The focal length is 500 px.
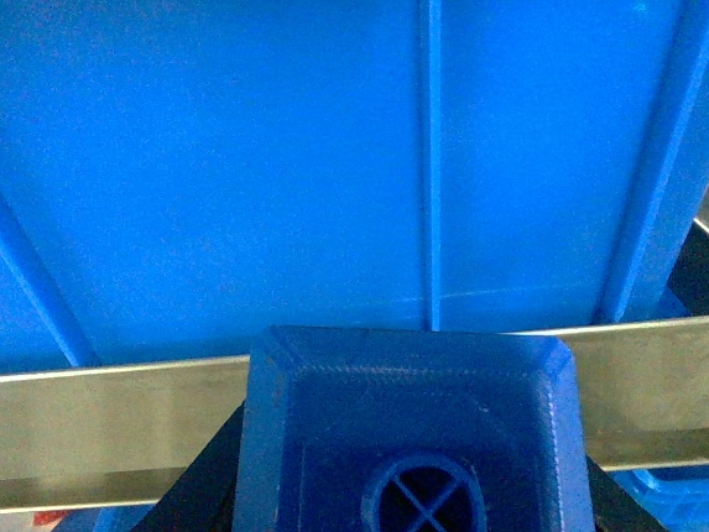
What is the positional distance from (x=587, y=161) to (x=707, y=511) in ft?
2.100

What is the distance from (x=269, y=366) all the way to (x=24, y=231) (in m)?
0.158

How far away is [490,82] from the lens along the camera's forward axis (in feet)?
0.494

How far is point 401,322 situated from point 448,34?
0.109m

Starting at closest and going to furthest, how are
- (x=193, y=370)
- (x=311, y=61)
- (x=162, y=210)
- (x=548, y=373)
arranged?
(x=548, y=373) → (x=311, y=61) → (x=162, y=210) → (x=193, y=370)

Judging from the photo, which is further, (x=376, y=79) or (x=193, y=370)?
(x=193, y=370)

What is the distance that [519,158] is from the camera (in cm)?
16.6

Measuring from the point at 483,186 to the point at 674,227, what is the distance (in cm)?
7.8

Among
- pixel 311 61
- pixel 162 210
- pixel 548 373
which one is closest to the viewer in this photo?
pixel 548 373

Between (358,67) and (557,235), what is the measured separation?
96 mm

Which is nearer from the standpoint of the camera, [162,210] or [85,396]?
[162,210]

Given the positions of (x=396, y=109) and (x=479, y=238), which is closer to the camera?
(x=396, y=109)

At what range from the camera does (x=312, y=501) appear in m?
0.056

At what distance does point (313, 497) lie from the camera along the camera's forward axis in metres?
0.056

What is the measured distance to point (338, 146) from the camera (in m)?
0.160

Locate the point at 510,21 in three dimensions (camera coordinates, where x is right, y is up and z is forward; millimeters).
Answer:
(43, 68, 141)

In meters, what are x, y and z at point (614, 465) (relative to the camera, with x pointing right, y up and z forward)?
(0.122, -0.094, 0.231)

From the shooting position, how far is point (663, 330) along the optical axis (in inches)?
7.98

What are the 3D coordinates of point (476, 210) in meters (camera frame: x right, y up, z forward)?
(0.043, 0.019, 0.176)

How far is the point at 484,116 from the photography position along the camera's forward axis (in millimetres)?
157

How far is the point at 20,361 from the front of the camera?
0.210 metres

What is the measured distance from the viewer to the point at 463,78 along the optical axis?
14.9cm

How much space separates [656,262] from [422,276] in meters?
0.091
